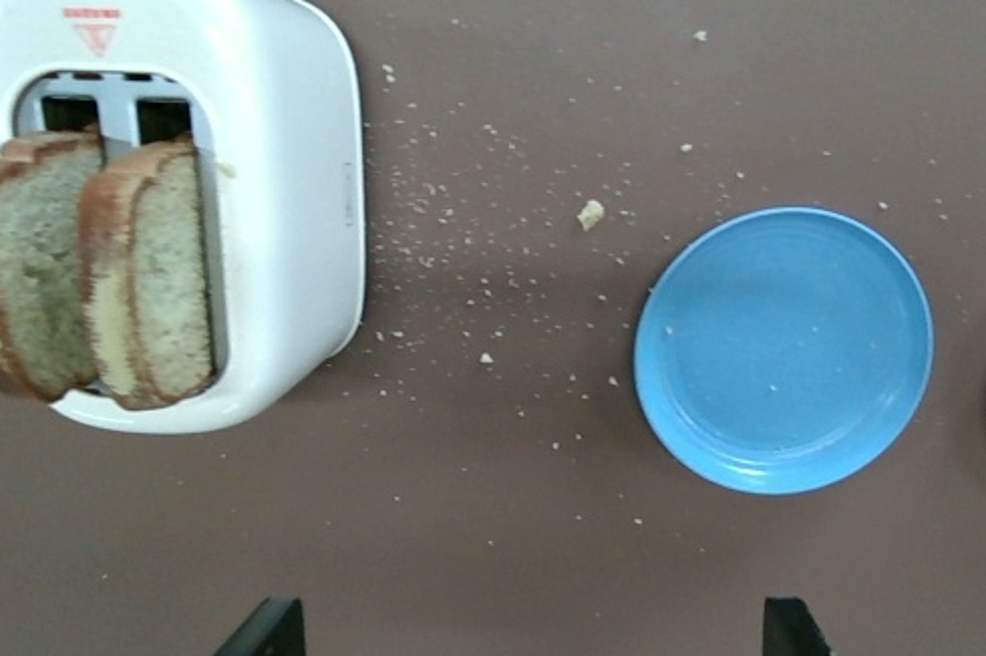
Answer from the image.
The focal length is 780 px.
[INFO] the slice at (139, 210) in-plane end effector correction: left 6.3 in and up 3.6 in
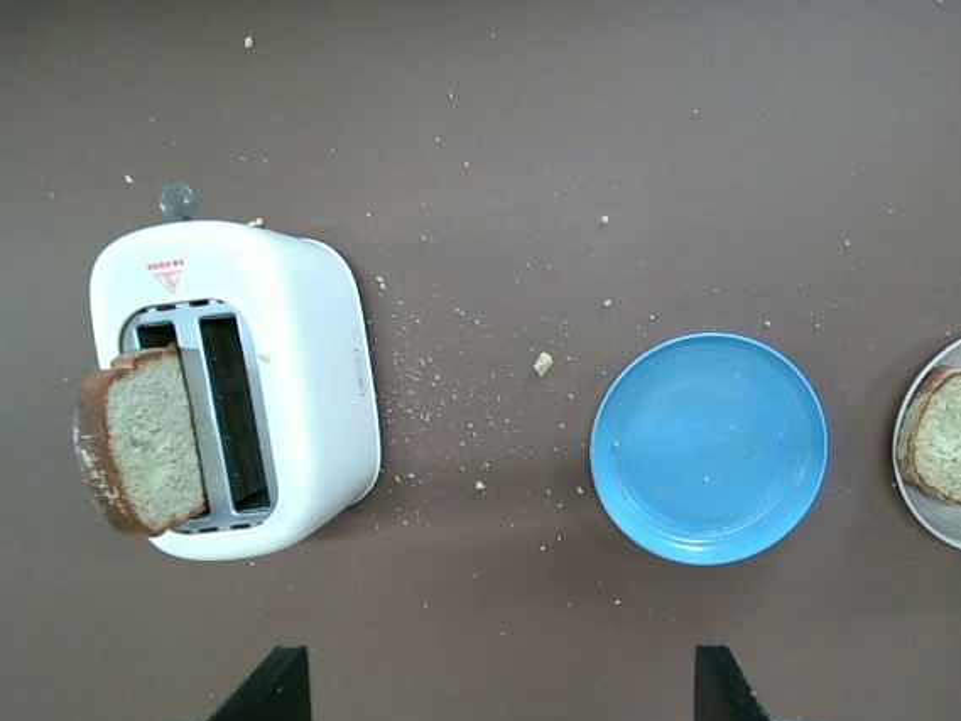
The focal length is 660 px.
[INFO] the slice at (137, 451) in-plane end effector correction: left 8.8 in and up 0.9 in
